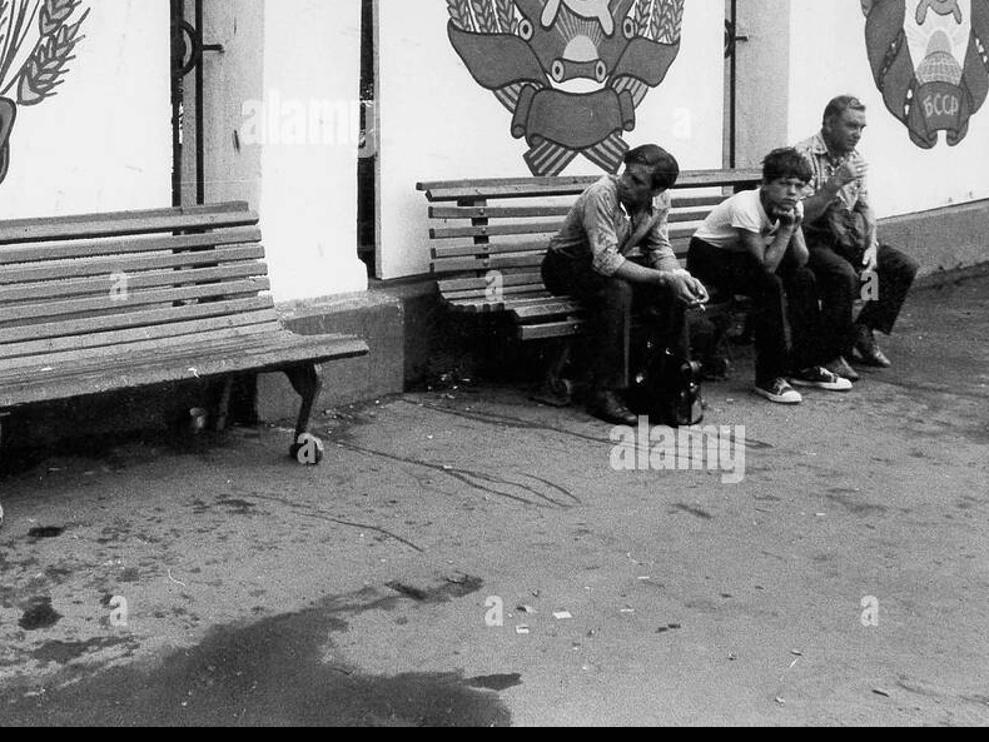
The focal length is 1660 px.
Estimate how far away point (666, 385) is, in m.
6.535
